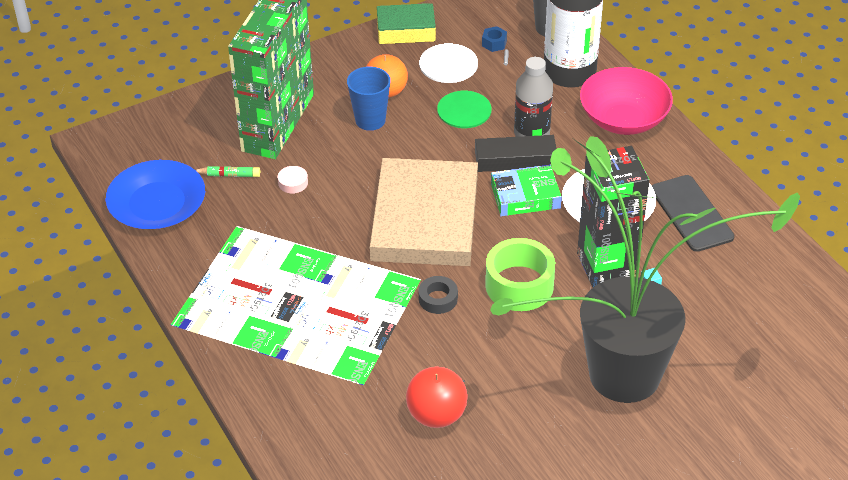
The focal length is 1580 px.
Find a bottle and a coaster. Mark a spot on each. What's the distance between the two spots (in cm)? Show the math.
Bottle: at (533, 100), depth ≈ 242.4 cm
Coaster: at (448, 63), depth ≈ 262.0 cm
Gap in the image plane ≈ 14.9 cm
Depth gap = 262.0 - 242.4 = 19.6 cm
Straight-line distance = √(gap in the image plane² + depth gap²) = √(14.9² + 19.6²) = 24.6 cm
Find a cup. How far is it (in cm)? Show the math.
Location: (369, 96)
Opposite edges: (369, 67), (369, 130)
Size in the image = 130 - 67 = 63 px
True size ≈ 9.9 cm
Distance from the camera = focal length × true size / size in the image = 1580 × 9.9 / 63 = 248.3 cm
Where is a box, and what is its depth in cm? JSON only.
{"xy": [271, 74], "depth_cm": 236.2}
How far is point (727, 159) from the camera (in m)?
2.46
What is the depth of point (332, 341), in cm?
221.0
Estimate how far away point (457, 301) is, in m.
2.26
